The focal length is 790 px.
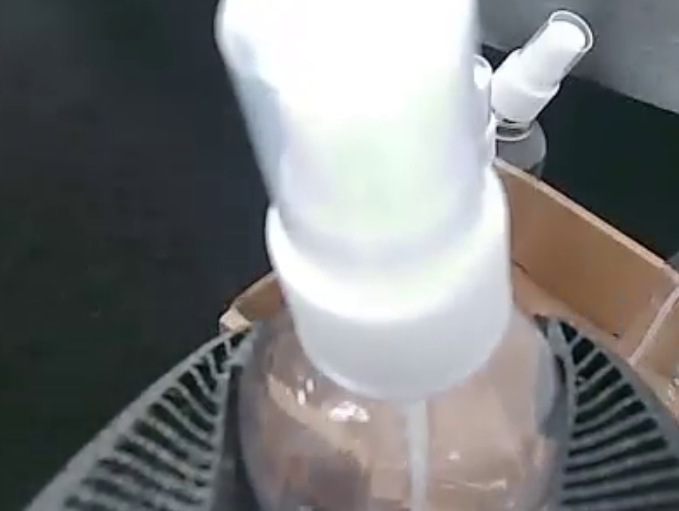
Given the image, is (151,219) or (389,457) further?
(151,219)

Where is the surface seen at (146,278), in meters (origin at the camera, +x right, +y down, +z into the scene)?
(-0.085, 0.010, 0.357)

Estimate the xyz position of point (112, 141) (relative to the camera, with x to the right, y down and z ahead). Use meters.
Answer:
(-0.117, -0.059, 0.409)

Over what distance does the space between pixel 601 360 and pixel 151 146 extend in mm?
333

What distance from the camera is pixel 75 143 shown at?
0.408m

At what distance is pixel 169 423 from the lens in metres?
0.104

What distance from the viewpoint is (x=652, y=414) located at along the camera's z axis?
0.100m

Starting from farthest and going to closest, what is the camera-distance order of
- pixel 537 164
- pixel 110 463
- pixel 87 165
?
1. pixel 87 165
2. pixel 537 164
3. pixel 110 463

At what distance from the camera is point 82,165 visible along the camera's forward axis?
39.8 centimetres

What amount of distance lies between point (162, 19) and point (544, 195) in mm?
268

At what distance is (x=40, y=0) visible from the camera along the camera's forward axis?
481 mm

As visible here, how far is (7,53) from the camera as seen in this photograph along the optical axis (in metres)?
0.449

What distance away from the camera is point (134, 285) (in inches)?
13.92

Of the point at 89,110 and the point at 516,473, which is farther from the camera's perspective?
the point at 89,110

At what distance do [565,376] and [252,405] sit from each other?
0.140ft

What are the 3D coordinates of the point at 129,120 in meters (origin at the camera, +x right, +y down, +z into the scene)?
(-0.111, -0.071, 0.419)

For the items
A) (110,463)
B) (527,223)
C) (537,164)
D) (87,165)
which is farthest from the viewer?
(87,165)

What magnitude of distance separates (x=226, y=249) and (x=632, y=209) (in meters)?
0.203

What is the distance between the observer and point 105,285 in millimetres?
353

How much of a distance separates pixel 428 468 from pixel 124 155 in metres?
0.336

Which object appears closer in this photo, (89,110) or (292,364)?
(292,364)

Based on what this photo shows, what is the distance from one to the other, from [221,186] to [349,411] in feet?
0.996

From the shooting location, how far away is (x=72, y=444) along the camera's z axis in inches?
12.14
